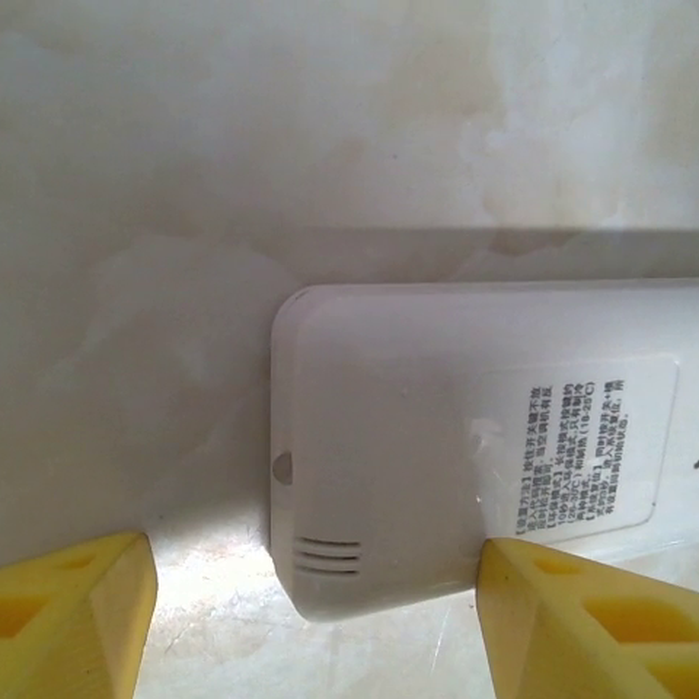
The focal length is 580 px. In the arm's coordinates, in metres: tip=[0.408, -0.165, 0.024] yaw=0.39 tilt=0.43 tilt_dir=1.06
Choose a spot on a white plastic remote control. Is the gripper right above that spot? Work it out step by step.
White plastic remote control: pixel (508, 439)
Going straight down, the gripper lands at: (314, 563)
Error right in the image ≈ 0.028 m
Error up in the image ≈ 0.022 m
Image right, in the arm's axes = (cos(yaw), sin(yaw)) = (cos(0.39), sin(0.39)) = (0.925, 0.380)
Image up, in the arm's axes = (-sin(yaw), cos(yaw)) = (-0.380, 0.925)
Move = error right × image right + error up × image up = 0.028 × (0.925, 0.380) + 0.022 × (-0.380, 0.925) = (0.018, 0.031) m
Goal = tip + move = (0.408, -0.165) + (0.018, 0.031) = (0.426, -0.134) m
Distance to move = √(0.018² + 0.031²) = 0.036 m
Lined up (within 0.02 m)? 0.036 ≥ 0.02, so no
